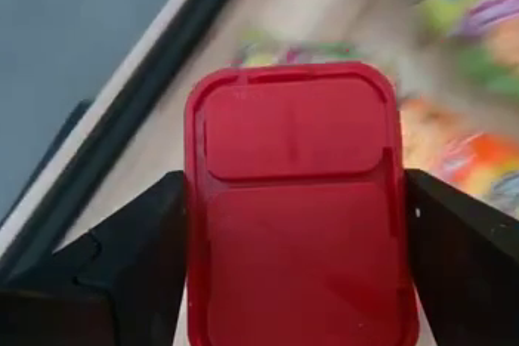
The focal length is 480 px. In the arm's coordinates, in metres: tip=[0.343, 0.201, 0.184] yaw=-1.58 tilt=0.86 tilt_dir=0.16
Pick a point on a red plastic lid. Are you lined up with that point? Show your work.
Red plastic lid: pixel (299, 216)
Where the gripper would land, going straight down: (301, 193)
Offset right in the image ≈ 0.000 m
Offset up in the image ≈ -0.008 m
Image right, in the arm's axes = (cos(yaw), sin(yaw)) = (cos(-1.58), sin(-1.58)) = (-0.009, -1.000)
Image up, in the arm's axes = (-sin(yaw), cos(yaw)) = (1.000, -0.009)
Move = offset right * image right + offset up * image up = 0.000 * (-0.009, -1.000) + (-0.008) * (1.000, -0.009) = (-0.008, 0.000) m
Goal = tip + move = (0.343, 0.201) + (-0.008, 0.000) = (0.335, 0.201) m
Distance to move = sqrt((-0.008)^2 + 0.000^2) = 0.008 m
Lined up (within 0.02 m)? 0.008 < 0.02, so yes
